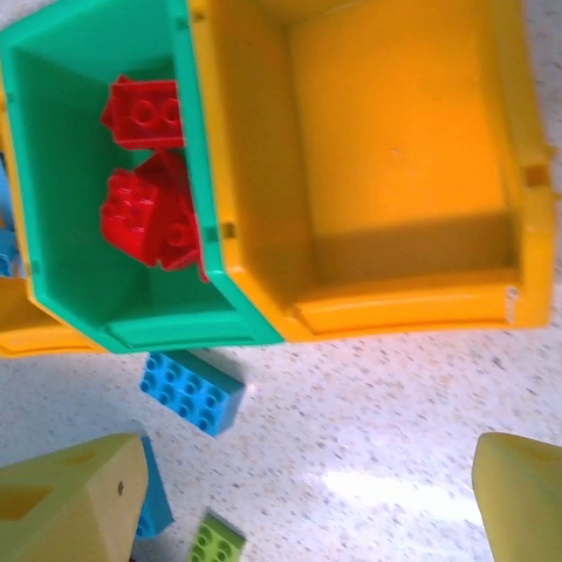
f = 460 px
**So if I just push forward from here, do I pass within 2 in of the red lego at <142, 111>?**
No.

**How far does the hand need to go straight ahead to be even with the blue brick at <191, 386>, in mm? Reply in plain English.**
For the fingertips to be even with the blue brick at <191, 386>, the arm must advance 155 mm.

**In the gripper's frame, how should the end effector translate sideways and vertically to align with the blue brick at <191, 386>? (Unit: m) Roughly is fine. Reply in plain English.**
To line the gripper up with the blue brick at <191, 386> in its own frame, it should move 0.07 m to the left and 0.11 m down.

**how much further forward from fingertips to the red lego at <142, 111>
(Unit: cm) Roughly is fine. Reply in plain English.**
The approach depth from the fingertips to the red lego at <142, 111> is about 19 cm.

